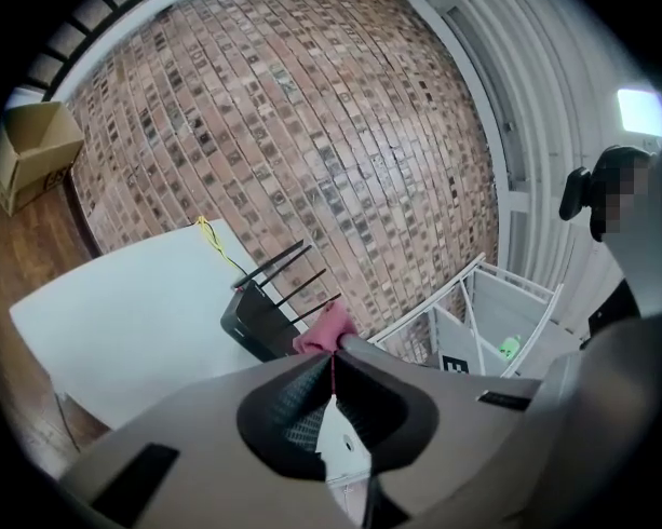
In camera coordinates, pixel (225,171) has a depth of 48.7 centimetres.
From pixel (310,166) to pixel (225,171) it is 31.8 centimetres.
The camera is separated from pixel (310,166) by 56.2 centimetres.
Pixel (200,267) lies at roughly 30.2 centimetres from the camera.
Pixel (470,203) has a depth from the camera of 82.4 centimetres.
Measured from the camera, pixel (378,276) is 80.8 centimetres away.
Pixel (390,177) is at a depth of 65.1 centimetres.
